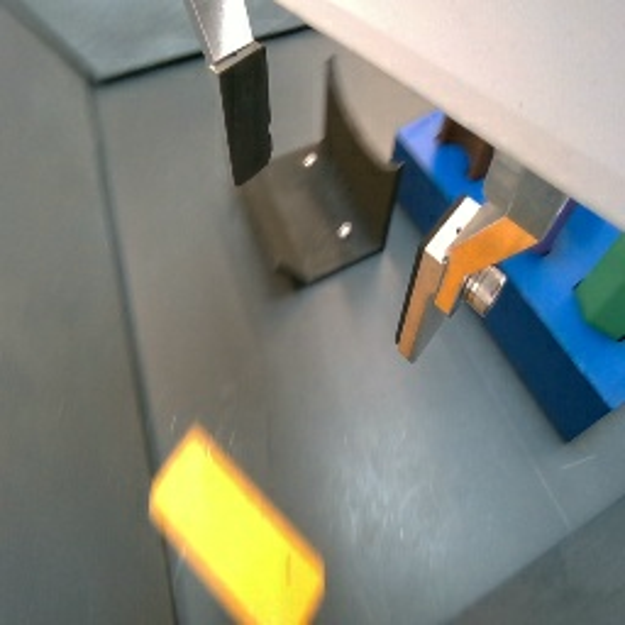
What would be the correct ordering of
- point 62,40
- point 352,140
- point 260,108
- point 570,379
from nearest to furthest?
point 260,108 < point 570,379 < point 352,140 < point 62,40

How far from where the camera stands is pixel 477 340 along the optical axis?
0.312 metres

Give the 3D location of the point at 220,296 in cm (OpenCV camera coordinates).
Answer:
(-7.2, -1.0, 32.6)

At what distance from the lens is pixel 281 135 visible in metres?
0.413

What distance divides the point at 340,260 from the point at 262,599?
25.5cm

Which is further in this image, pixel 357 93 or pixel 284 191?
pixel 357 93

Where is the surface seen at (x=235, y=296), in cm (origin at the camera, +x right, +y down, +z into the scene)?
(-6.0, -1.0, 32.7)

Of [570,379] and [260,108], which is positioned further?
[570,379]

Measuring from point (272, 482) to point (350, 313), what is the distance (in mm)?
121

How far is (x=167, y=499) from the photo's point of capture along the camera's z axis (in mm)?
113

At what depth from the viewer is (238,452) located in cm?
27.1

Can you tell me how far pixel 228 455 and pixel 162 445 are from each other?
0.158 feet

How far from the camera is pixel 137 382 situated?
29.1 cm

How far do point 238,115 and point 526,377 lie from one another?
0.265m

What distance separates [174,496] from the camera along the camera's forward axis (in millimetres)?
114

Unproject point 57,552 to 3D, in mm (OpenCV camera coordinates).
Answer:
(-129, 94, 196)

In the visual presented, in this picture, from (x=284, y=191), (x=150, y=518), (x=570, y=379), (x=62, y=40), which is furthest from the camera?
(x=62, y=40)

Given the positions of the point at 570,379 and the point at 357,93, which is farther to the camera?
the point at 357,93

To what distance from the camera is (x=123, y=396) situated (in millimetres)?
267

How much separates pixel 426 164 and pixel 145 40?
1.146ft

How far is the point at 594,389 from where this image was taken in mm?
244

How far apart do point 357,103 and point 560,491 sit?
34.6 cm

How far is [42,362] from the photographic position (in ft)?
0.784
